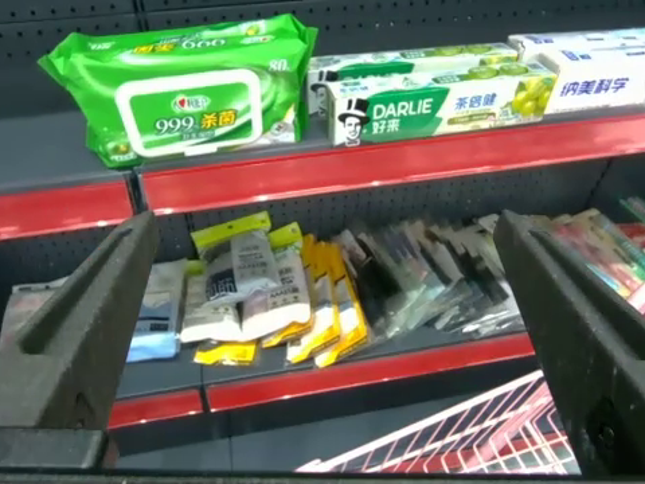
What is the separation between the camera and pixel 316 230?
0.915 m

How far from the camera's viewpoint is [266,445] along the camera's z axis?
105.5 centimetres

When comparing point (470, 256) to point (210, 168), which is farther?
point (470, 256)

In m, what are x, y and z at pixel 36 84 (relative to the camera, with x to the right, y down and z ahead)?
(-0.361, -0.200, 0.531)

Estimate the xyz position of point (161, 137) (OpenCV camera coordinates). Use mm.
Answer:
(-147, -95, 393)

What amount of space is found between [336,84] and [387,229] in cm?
53.6

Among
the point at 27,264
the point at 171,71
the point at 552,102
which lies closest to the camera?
the point at 171,71

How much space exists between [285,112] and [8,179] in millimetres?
268

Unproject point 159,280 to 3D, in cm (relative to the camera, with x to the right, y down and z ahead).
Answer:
(-29.9, 7.0, 78.8)

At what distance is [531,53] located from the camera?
517 millimetres

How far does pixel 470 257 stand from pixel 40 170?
790mm

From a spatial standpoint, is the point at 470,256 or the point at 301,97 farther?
the point at 470,256

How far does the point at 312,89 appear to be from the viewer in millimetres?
461

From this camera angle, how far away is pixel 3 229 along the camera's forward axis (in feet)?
1.300

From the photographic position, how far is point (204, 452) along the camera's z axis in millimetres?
1030

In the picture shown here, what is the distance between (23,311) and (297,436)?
2.215 feet

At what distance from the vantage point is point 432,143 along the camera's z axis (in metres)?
0.473

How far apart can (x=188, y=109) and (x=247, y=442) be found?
0.904m

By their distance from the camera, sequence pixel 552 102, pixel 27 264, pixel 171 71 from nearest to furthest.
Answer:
pixel 171 71 → pixel 552 102 → pixel 27 264

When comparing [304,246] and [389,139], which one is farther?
[304,246]

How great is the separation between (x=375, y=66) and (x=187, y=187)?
23.1cm

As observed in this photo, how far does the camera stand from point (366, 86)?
0.426m

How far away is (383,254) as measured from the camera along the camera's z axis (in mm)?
880
